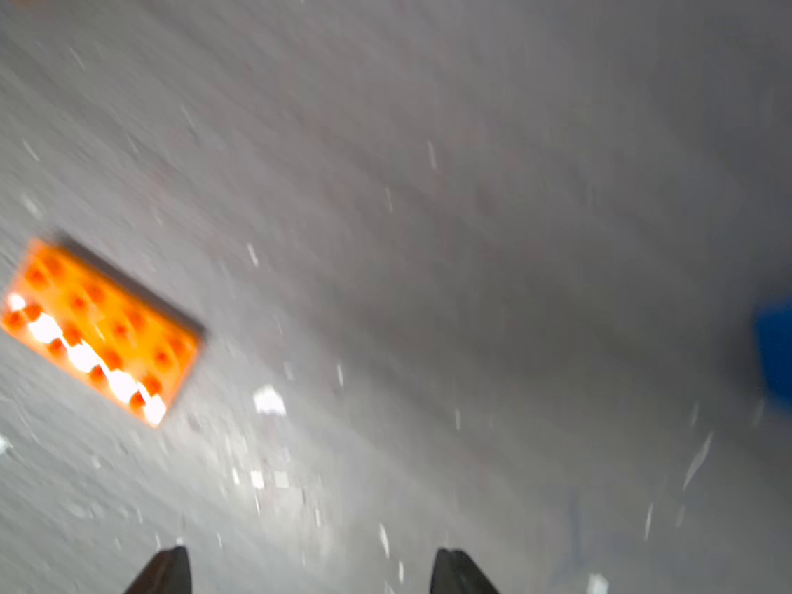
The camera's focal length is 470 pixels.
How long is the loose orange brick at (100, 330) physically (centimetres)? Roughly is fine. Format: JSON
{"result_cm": 7}
